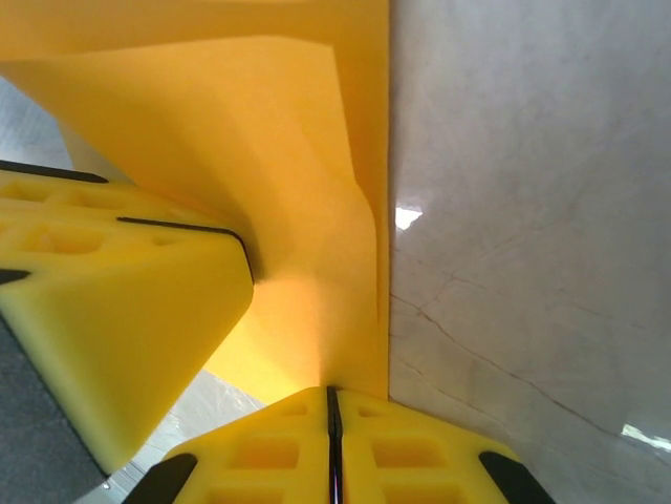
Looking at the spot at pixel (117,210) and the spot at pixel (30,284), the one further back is the spot at pixel (117,210).
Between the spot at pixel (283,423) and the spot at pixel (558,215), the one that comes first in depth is the spot at pixel (558,215).
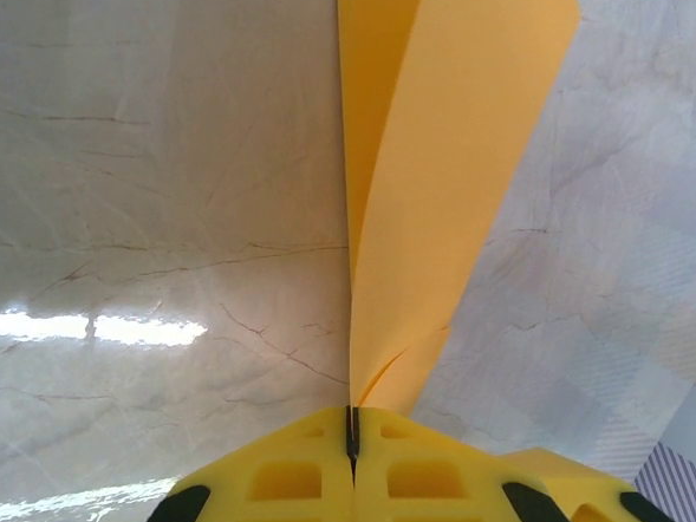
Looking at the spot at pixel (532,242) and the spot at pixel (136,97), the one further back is the spot at pixel (532,242).
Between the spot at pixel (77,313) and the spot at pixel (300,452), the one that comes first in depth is the spot at pixel (300,452).
